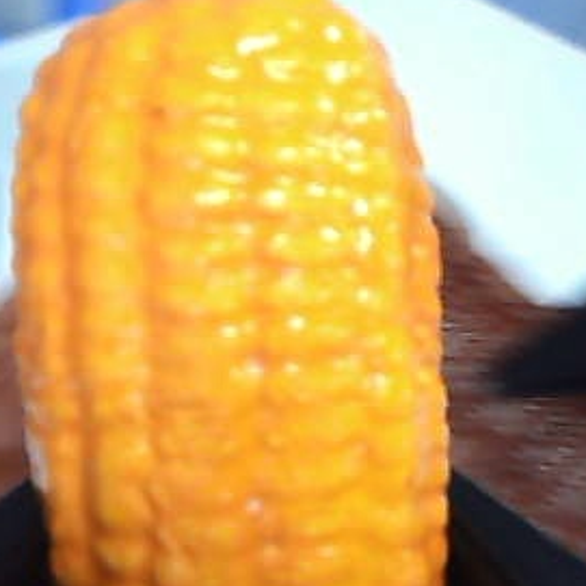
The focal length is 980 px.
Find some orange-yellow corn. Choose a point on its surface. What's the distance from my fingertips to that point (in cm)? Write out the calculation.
Where the fingertips would meet: pixel (245, 485), depth ≈ 13.3 cm
Orange-yellow corn: pixel (230, 394), depth ≈ 9.1 cm
Forward = object depth − fingertip depth = 9.1 − 13.3 = -4.2 cm
Right of the fingertips ≈ -0.1 cm
Down from the fingertips ≈ -1.7 cm
Total distance = √(forward² + right² + down²) = √((-4.2)² + (-0.1)² + (-1.7)²) = 4.5 cm
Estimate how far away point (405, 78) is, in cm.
89.9
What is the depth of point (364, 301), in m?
0.094
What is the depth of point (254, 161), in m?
0.092
